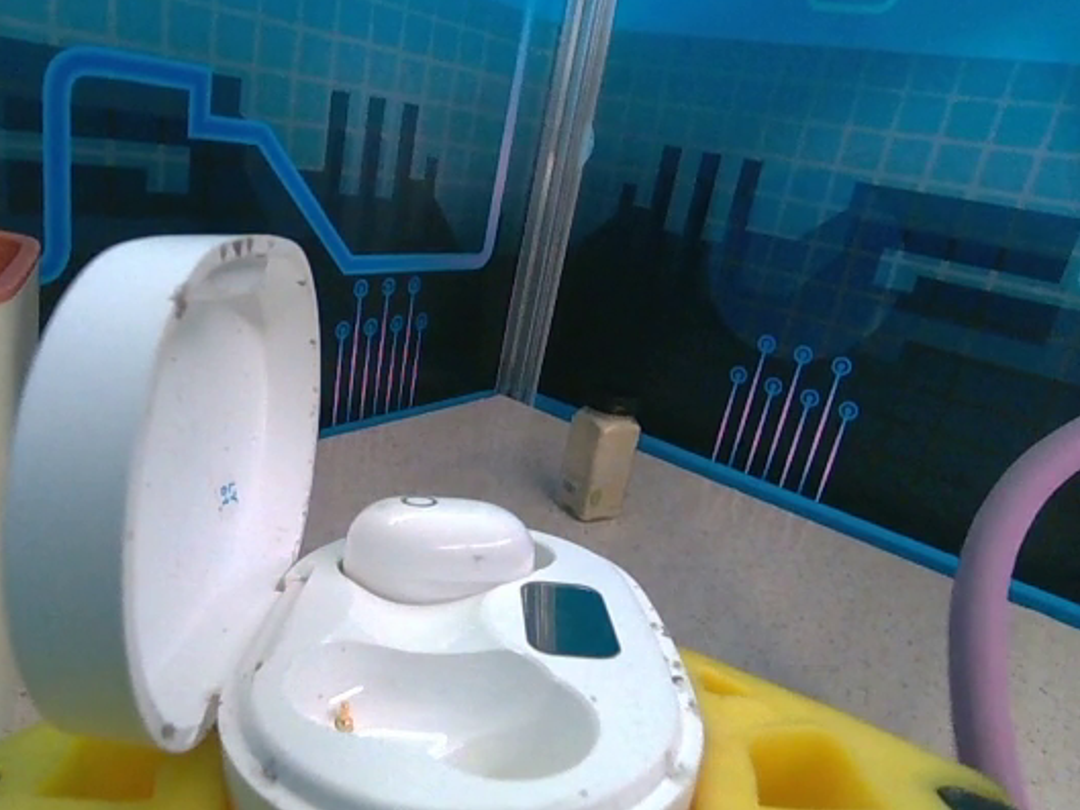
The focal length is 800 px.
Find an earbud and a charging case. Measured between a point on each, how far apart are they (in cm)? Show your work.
Earbud: pixel (417, 549), depth ≈ 8.1 cm
Charging case: pixel (462, 733), depth ≈ 6.2 cm
Difference in the image plane ≈ 1.2 cm
Depth difference = 8.1 - 6.2 = 1.9 cm
Total distance = sqrt(difference in the image plane^2 + depth difference^2) = sqrt(1.2^2 + 1.9^2) = 2.2 cm
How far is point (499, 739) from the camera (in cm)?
6.1
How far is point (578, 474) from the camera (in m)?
0.64
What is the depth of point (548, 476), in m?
0.72
